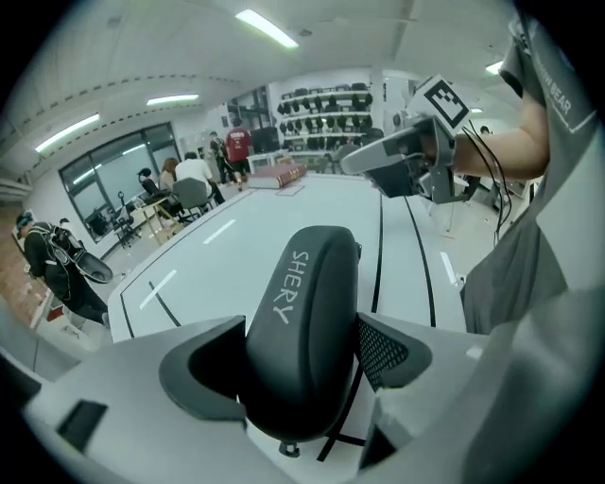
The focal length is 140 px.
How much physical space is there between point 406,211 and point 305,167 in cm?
45.4

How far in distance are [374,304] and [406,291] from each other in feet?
0.164

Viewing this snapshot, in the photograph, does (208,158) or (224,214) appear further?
(208,158)

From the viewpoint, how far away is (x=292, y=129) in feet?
8.674

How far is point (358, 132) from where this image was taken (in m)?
2.243

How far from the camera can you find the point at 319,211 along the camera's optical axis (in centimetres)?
33.3

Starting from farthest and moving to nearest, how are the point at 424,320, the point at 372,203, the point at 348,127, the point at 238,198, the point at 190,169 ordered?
the point at 348,127 > the point at 190,169 > the point at 238,198 > the point at 372,203 > the point at 424,320

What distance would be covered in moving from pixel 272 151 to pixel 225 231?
9.793 feet

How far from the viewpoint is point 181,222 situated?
2030mm

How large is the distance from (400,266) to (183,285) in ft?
1.123

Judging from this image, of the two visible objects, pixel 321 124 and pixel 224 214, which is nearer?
pixel 224 214

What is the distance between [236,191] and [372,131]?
3157mm

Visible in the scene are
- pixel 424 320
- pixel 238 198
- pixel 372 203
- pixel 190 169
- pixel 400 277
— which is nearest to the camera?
pixel 424 320

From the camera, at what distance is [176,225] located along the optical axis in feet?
5.044

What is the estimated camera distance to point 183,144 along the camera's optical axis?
9.717ft

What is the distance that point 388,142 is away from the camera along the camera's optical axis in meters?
0.129

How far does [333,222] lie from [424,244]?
0.598 feet

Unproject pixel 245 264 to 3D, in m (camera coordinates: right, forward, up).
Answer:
(-0.093, 0.220, -0.035)

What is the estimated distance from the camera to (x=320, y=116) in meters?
2.301

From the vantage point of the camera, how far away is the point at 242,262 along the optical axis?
0.224 m

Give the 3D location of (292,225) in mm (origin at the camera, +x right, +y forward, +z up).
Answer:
(-21, 296, 36)

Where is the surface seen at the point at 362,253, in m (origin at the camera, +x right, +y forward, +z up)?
(0.094, 0.214, -0.018)

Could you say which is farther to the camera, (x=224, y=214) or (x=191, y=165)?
(x=191, y=165)
